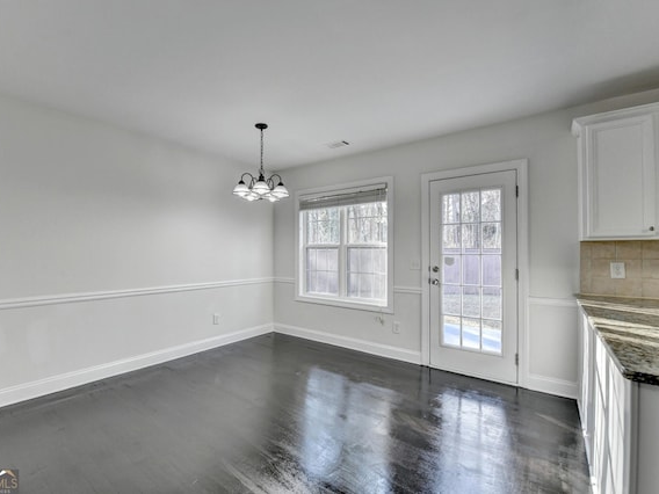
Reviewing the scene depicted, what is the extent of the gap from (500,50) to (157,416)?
142 inches

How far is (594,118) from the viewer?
2624 millimetres

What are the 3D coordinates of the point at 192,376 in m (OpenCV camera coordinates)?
(-1.44, 1.35, 3.38)

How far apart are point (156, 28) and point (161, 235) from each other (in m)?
2.42

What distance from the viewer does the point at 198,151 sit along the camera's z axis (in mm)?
4189

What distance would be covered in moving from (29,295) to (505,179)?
178 inches

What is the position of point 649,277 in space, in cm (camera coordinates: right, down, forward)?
(250, 24, 269)

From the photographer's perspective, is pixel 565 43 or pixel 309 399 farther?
pixel 309 399

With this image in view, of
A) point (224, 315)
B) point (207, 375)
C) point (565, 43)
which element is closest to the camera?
point (565, 43)

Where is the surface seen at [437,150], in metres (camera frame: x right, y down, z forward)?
(1.21, -1.09, 3.76)

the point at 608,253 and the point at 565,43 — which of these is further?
the point at 608,253

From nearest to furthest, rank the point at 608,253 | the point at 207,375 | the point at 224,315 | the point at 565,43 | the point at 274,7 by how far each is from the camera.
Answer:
1. the point at 274,7
2. the point at 565,43
3. the point at 608,253
4. the point at 207,375
5. the point at 224,315

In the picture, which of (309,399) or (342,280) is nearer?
(309,399)

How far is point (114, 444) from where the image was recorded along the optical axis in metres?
2.17

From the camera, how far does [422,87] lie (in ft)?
8.68

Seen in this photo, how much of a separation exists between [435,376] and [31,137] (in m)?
4.45

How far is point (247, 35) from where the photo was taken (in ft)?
6.49

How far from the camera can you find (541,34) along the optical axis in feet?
6.66

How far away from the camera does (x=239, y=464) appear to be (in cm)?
201

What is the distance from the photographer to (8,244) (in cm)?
268

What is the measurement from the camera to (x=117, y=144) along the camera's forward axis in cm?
340

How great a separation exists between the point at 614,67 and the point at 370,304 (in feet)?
10.2

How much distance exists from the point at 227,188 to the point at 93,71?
2301 millimetres
